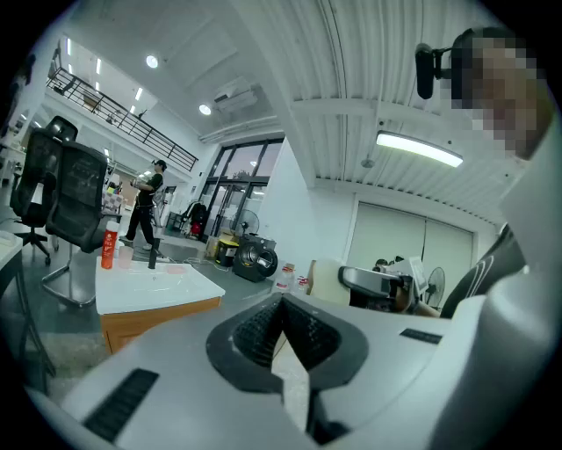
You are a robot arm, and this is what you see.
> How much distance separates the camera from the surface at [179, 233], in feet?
About 14.0 ft
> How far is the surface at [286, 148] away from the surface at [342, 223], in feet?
About 9.0 ft
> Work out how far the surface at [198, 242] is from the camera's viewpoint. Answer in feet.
About 13.2 ft
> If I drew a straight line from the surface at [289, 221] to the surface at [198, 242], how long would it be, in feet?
About 10.4 ft
